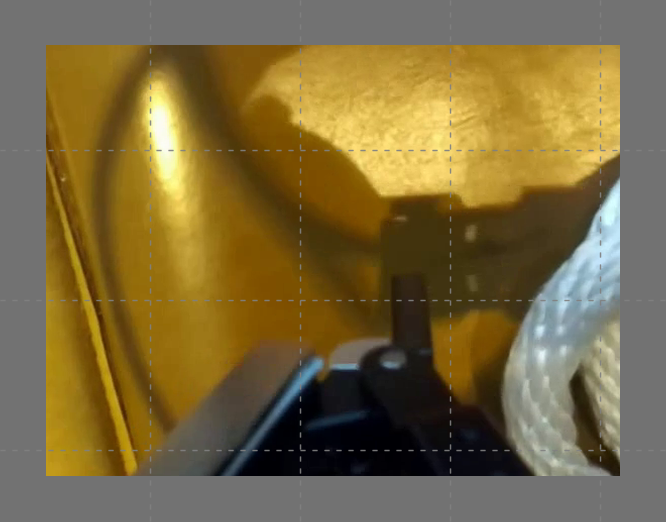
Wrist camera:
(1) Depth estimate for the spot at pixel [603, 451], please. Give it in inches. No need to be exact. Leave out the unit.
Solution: 8
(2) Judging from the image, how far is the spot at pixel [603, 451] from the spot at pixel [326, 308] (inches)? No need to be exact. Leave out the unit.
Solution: 3
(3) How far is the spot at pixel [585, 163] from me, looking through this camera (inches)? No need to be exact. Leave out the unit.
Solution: 7
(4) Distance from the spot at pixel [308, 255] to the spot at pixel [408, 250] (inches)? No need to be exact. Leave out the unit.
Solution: 1
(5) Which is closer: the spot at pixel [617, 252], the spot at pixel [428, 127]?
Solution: spot at pixel [617, 252]
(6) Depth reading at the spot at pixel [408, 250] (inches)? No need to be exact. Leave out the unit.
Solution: 8
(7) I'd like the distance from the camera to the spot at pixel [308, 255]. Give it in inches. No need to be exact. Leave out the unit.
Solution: 8
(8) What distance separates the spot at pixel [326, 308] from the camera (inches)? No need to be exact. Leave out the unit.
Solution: 8
